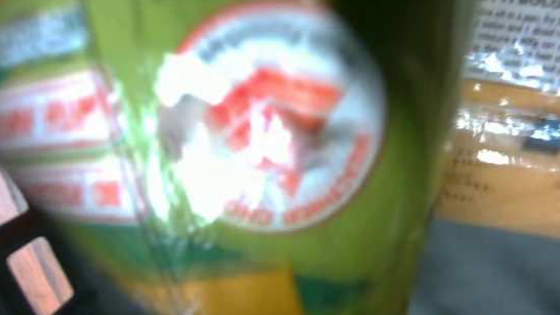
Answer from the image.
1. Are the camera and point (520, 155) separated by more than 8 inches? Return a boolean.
False
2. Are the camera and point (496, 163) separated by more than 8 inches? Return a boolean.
False
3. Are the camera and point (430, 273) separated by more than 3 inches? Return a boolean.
True
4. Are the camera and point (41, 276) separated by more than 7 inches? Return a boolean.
False
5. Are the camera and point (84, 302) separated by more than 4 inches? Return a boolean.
True
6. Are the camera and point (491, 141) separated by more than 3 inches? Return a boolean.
True
